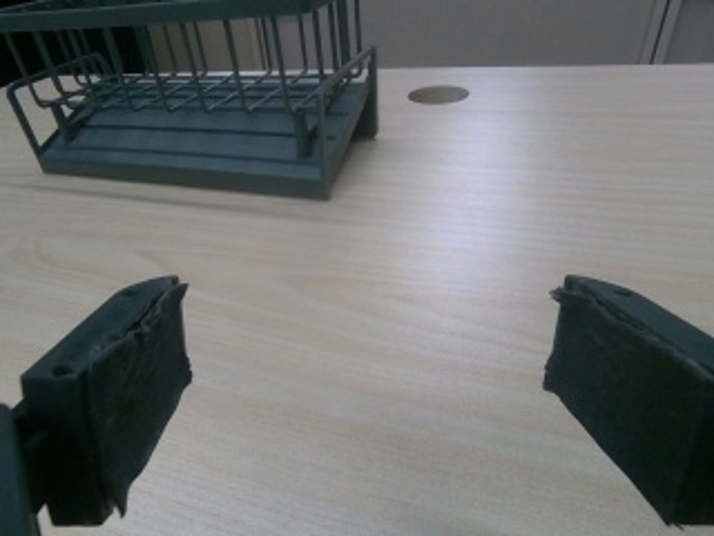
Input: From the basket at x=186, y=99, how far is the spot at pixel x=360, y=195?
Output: ~0.153 m
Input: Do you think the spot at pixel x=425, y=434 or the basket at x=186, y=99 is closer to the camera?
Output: the spot at pixel x=425, y=434
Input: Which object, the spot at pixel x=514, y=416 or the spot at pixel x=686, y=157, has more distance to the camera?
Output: the spot at pixel x=686, y=157
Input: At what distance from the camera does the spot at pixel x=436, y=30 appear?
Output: ~1.490 m
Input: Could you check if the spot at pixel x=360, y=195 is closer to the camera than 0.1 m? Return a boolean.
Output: false
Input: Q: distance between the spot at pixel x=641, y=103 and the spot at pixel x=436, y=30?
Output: ~1.274 m
